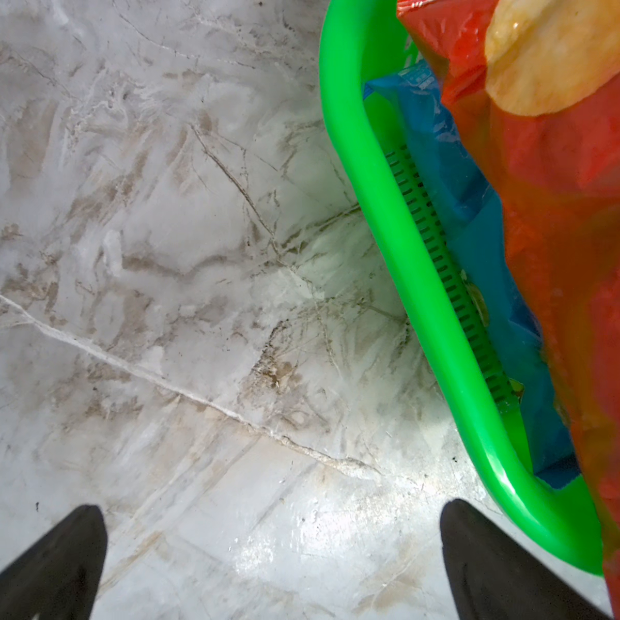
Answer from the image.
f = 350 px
- the green basket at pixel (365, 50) forward separation from the gripper tips along the tool axis: 12.1 cm.
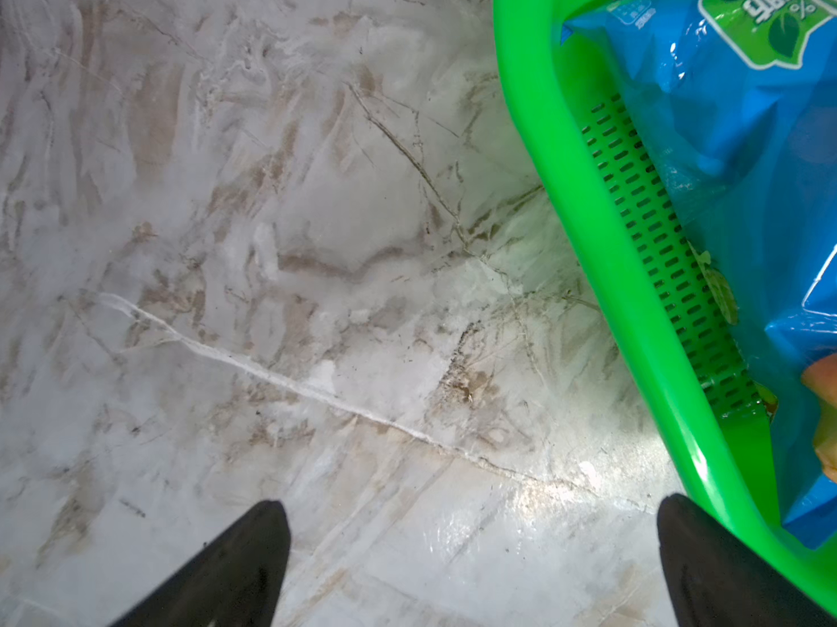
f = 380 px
- the blue chip bag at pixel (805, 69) forward separation from the gripper tips along the tool axis: 7.7 cm.
